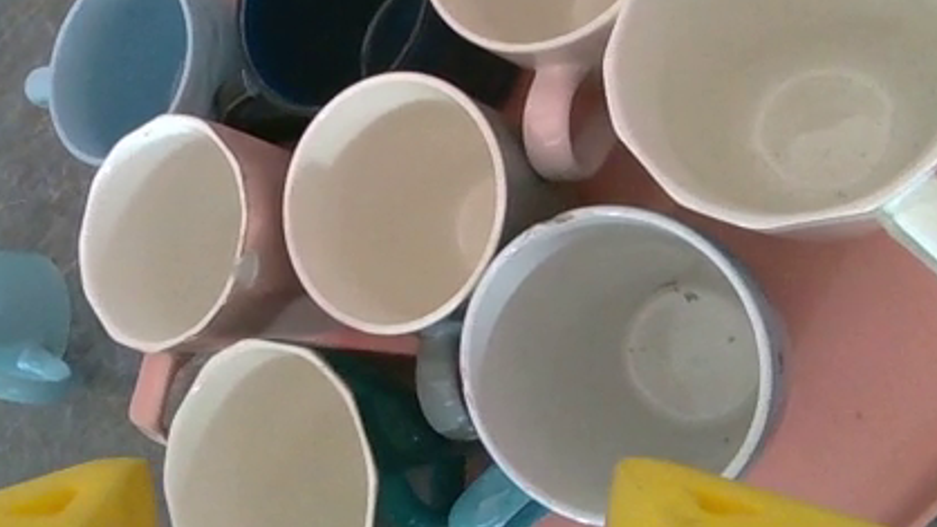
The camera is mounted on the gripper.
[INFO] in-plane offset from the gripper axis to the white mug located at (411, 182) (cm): right: 1.1; down: 7.1
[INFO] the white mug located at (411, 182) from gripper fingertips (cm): 22.8
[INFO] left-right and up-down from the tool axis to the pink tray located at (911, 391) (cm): right: 16.9; down: 11.2
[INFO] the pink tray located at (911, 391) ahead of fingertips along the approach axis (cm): 14.9
